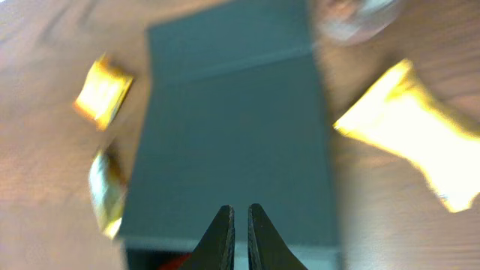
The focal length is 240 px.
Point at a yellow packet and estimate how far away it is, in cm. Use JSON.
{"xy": [99, 100], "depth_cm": 31.3}
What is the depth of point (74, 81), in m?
0.361
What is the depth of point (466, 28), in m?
0.199
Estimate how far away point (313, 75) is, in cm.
22.8
